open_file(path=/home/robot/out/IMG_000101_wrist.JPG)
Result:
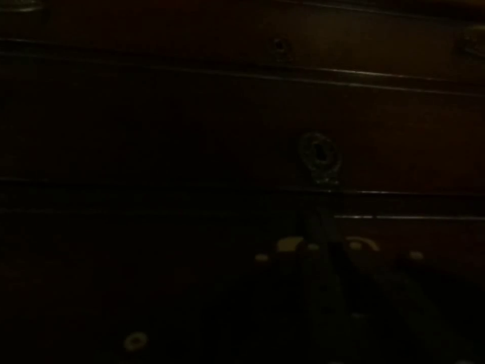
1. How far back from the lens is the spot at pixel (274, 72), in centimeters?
30.4 cm
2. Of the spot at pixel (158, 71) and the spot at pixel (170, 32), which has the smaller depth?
the spot at pixel (158, 71)
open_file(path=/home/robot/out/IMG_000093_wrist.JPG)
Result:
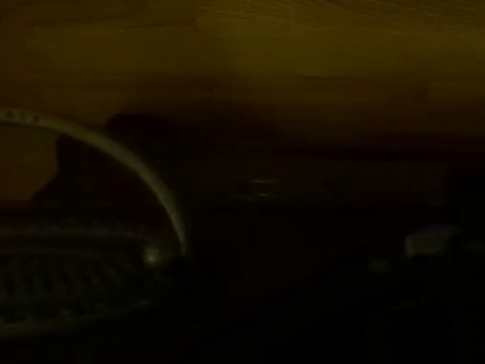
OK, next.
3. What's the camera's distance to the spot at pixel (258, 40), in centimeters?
87.9 cm
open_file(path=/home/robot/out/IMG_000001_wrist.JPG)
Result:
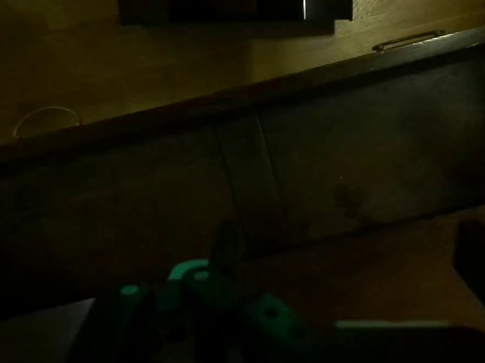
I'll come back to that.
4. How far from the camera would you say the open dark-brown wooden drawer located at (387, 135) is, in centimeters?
60.1 cm
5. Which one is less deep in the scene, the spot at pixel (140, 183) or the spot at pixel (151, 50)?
the spot at pixel (140, 183)
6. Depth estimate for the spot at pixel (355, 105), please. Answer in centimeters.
59.0 cm
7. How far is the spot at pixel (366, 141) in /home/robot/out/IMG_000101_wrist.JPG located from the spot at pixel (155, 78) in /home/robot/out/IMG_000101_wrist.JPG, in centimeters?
15.9 cm
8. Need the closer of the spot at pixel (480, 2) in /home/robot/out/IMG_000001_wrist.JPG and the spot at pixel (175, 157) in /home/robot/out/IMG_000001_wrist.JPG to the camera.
the spot at pixel (175, 157) in /home/robot/out/IMG_000001_wrist.JPG
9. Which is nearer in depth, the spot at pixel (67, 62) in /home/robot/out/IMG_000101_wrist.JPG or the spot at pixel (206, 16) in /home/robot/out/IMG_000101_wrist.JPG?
the spot at pixel (67, 62) in /home/robot/out/IMG_000101_wrist.JPG
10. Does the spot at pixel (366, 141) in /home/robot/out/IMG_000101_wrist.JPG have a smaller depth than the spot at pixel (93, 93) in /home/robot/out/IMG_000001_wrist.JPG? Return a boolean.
true
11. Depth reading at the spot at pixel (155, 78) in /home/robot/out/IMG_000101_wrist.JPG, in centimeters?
27.5 cm
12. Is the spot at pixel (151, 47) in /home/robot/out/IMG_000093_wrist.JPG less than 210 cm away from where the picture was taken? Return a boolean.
true
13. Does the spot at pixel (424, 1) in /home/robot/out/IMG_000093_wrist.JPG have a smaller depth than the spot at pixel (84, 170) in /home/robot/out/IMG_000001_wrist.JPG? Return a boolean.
false
